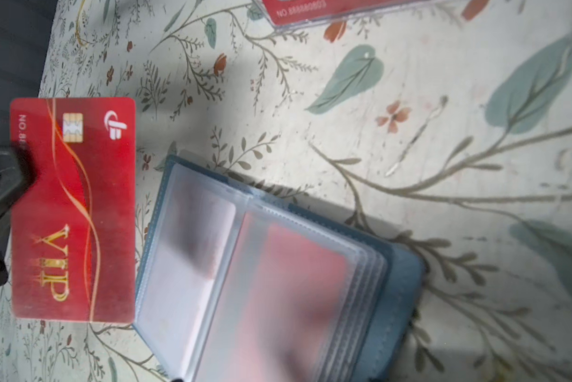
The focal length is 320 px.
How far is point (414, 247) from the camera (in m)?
0.101
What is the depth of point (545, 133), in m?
0.083
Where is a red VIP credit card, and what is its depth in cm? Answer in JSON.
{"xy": [72, 216], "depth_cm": 12.9}
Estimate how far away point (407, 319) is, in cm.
9.7
